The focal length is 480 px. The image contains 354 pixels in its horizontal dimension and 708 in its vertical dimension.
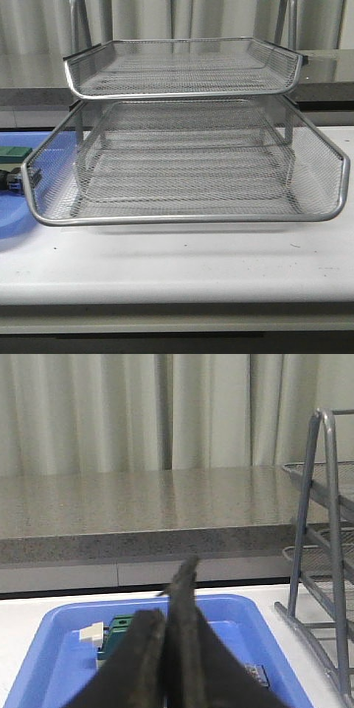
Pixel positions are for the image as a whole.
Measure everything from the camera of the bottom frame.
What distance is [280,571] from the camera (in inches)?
29.41

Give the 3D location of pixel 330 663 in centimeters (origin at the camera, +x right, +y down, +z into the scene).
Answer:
(15.2, 13.1, 48.5)

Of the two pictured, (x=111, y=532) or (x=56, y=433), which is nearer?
(x=111, y=532)

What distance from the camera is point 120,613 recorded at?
2.023ft

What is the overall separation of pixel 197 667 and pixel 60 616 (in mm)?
540

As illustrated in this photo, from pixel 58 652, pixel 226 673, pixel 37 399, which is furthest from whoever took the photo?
pixel 37 399

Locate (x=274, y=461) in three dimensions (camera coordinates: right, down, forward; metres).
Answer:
(0.260, -0.184, 1.288)

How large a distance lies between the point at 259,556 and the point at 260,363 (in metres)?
0.68

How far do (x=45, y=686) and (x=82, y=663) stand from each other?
5.8 centimetres

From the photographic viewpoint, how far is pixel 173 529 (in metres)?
0.71

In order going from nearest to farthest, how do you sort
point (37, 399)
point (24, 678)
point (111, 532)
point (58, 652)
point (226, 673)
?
point (226, 673) < point (24, 678) < point (58, 652) < point (111, 532) < point (37, 399)

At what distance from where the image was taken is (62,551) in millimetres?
712

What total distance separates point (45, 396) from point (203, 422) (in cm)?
40.7

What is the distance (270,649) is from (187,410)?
0.87 meters

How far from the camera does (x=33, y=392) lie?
3.941ft

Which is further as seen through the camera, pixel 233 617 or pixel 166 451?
pixel 166 451

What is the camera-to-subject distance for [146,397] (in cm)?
121.8

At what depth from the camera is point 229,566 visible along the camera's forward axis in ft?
2.43

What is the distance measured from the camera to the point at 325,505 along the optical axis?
0.50m

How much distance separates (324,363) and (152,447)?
49.0 cm

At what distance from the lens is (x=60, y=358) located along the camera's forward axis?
1.19 metres

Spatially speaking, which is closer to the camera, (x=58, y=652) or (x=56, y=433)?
(x=58, y=652)

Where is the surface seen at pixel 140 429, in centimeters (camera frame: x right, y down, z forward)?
(-9.6, -26.6, 125.5)
